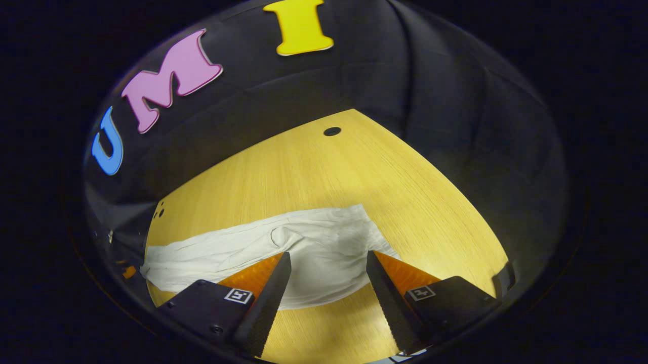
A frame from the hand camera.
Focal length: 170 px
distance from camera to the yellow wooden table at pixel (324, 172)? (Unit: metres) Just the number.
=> 0.320
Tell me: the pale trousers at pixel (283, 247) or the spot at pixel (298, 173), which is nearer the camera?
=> pale trousers at pixel (283, 247)
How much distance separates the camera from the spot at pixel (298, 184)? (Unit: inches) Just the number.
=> 12.3
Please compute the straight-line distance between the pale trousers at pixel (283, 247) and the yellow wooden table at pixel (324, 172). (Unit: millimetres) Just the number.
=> 180
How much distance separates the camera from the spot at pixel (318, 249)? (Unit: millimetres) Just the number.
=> 201
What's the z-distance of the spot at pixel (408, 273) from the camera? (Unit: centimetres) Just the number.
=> 8.7
